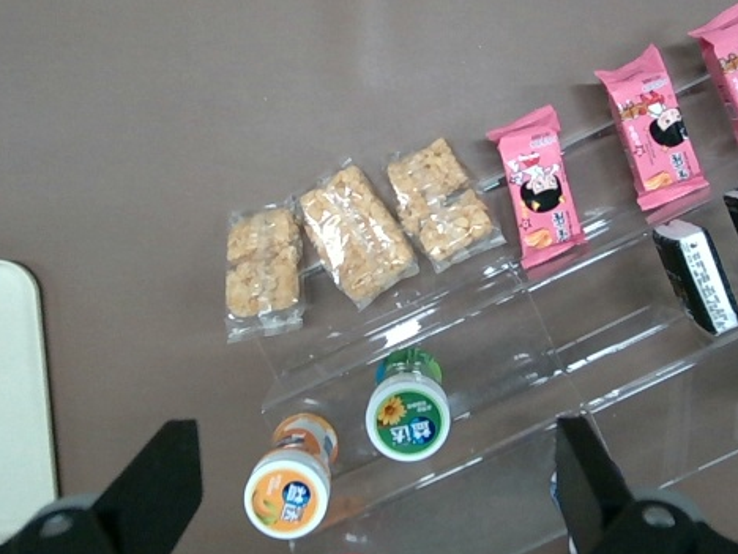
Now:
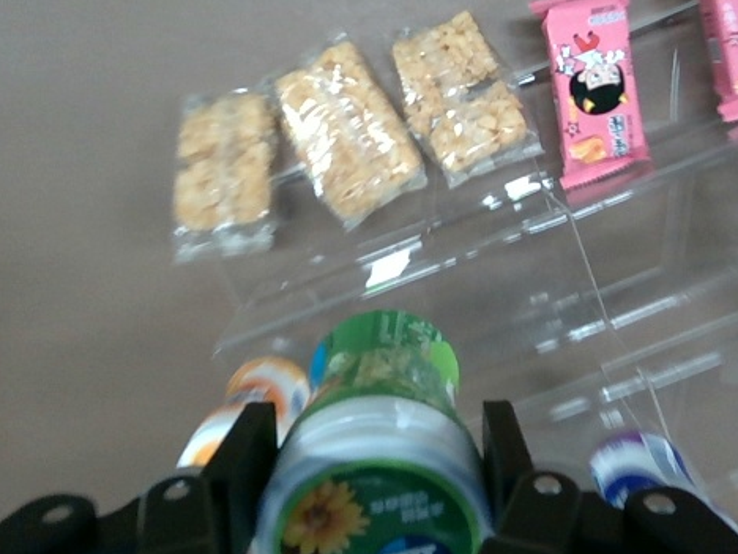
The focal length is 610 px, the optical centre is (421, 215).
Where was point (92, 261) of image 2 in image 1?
[155, 346]
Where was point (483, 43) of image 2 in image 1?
[455, 162]
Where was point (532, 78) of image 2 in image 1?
[496, 183]
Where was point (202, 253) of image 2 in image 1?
[247, 334]
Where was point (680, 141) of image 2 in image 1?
[615, 224]
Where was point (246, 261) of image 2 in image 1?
[280, 339]
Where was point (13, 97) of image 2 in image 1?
[96, 220]
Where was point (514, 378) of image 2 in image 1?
[496, 423]
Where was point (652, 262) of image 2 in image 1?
[604, 322]
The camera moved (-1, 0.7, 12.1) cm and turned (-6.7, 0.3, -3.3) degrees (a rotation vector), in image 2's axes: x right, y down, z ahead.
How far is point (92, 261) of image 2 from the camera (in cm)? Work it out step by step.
In image 1: (155, 346)
Lens distortion: small
Without the rotation = (155, 346) rotated by (6.7, -0.3, 3.3) degrees = (151, 258)
Disparity in x = 151 − 92 = 59 px
Pixels from centre = 151 − 421 = -270 px
Depth = (focal length × move right − pixels from centre × move ahead) ÷ disparity = (610 × (-1) − (-270) × 12.1) ÷ 59 = (-610 − (-3267)) ÷ 59 = 2657 ÷ 59 = 45.0 cm
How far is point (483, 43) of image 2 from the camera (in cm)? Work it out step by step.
In image 1: (455, 162)
Lens distortion: small
Without the rotation = (455, 162) rotated by (6.7, -0.3, 3.3) degrees = (457, 91)
Disparity in y = 91 − 43 = 48 px
Pixels from centre = 91 − 215 = -124 px
Depth = (focal length × move down − pixels from centre × move ahead) ÷ disparity = (610 × 0.7 − (-124) × 12.1) ÷ 48 = (427 − (-1500.4)) ÷ 48 = 1927.4 ÷ 48 = 40.2 cm
